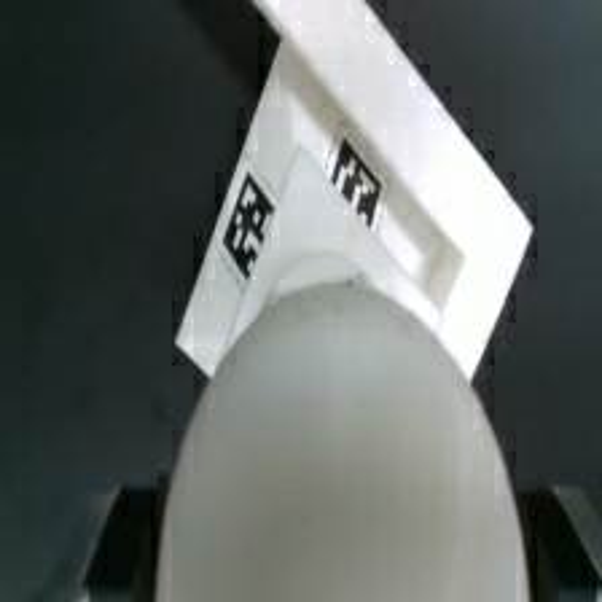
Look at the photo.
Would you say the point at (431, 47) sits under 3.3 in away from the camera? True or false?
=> False
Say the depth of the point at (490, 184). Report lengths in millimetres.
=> 165 mm
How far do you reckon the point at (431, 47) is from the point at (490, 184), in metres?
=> 0.045 m
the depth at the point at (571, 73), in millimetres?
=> 191 mm
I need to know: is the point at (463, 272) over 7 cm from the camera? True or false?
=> True
